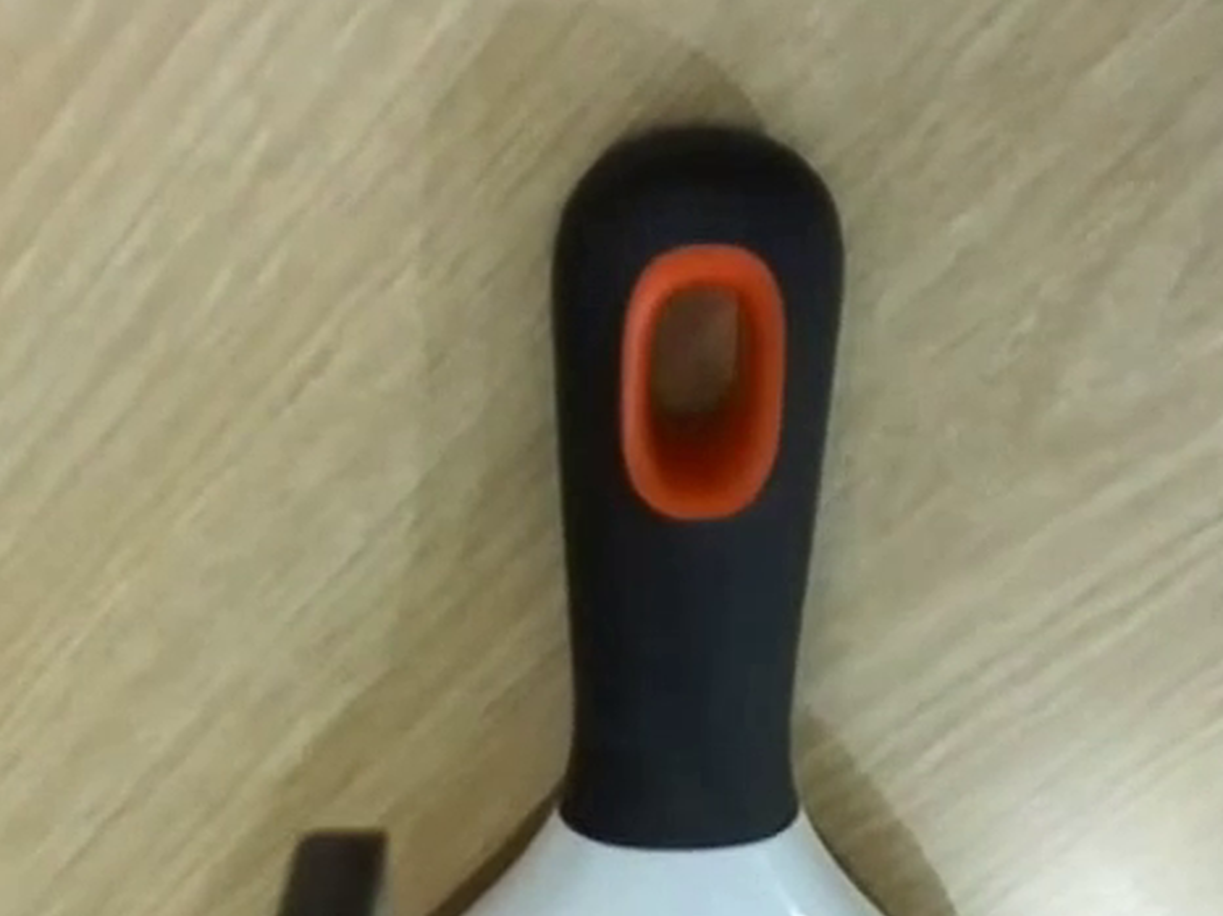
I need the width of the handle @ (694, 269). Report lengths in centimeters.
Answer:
3.4cm
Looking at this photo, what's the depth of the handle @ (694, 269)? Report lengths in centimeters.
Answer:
23.7cm
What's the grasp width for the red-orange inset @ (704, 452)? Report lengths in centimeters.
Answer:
2.1cm
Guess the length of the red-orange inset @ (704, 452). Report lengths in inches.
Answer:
1.4in
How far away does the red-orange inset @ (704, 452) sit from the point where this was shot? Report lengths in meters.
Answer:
0.252m
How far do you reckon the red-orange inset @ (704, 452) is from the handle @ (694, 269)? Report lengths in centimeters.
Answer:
2.6cm
